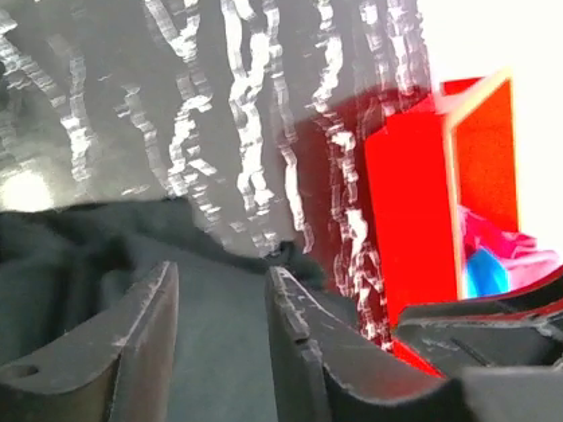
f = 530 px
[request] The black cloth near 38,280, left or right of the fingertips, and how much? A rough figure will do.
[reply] left by 8cm
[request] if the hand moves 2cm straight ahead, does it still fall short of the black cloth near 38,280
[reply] yes
